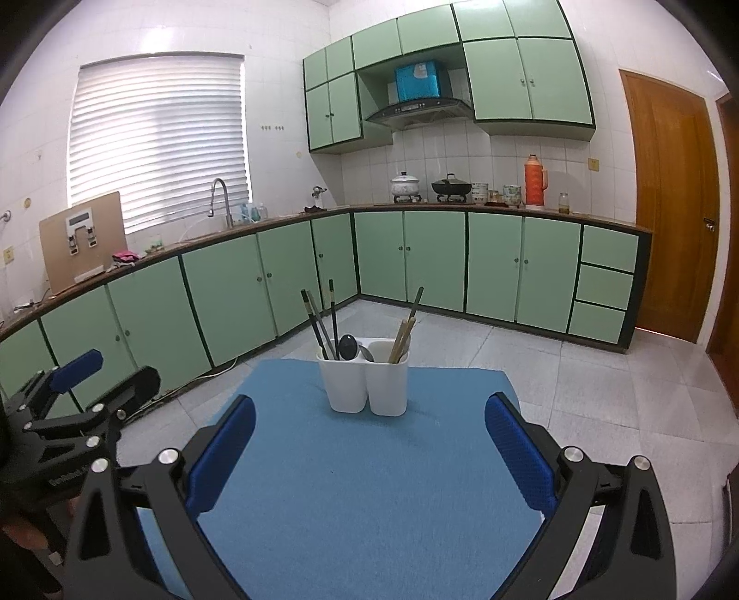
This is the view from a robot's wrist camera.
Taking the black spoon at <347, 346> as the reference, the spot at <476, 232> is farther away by 115 centimeters.
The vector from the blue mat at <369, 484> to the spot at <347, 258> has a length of 207 centimeters.
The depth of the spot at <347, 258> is 230 centimeters.
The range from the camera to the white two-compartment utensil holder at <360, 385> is 48 centimeters.
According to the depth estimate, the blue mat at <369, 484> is 36 centimeters from the camera.
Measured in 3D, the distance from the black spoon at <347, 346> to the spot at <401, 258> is 169 centimeters.
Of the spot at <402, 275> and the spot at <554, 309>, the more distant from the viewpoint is the spot at <402, 275>.
